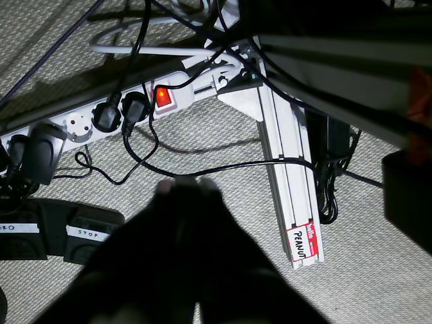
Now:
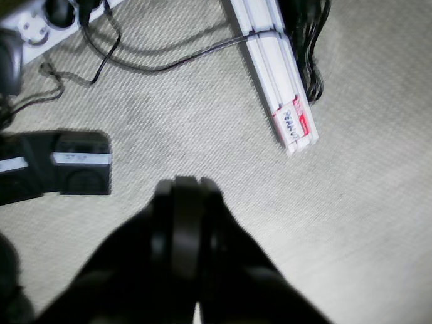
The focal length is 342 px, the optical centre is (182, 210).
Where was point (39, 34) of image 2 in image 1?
[83, 130]
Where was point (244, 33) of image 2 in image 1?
[273, 156]
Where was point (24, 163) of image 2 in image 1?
[36, 230]
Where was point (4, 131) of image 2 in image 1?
[25, 196]
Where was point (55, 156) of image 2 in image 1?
[68, 229]
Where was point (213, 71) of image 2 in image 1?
[235, 179]
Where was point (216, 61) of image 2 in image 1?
[239, 171]
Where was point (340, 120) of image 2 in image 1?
[347, 243]
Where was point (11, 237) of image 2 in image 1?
[5, 288]
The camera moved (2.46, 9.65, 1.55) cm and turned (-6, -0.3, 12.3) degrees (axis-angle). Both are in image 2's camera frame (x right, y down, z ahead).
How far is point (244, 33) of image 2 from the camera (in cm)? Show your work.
In image 1: (273, 156)
Lens distortion: small
Corrected for the turn = (273, 156) rotated by (6, 0.3, -12.3) degrees = (259, 100)
Parallax in y = 100 - 33 = 67 px
Pixels from centre = 100 - 210 = -110 px
Depth = (focal length * move down - pixels from centre * move ahead) / parallax = (342 * 9.65 - (-110) * 1.55) / 67 = (3300.3 - (-170.5)) / 67 = 3470.8 / 67 = 51.8 cm
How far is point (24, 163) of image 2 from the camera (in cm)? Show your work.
In image 1: (36, 230)
Lens distortion: small
Corrected for the turn = (36, 230) rotated by (6, 0.3, -12.3) degrees = (43, 225)
Parallax in y = 225 - 163 = 62 px
Pixels from centre = 225 - 210 = 15 px
Depth = (focal length * move down - pixels from centre * move ahead) / parallax = (342 * 9.65 - 15 * 1.55) / 62 = (3300.3 - 23.25) / 62 = 3277.05 / 62 = 52.9 cm
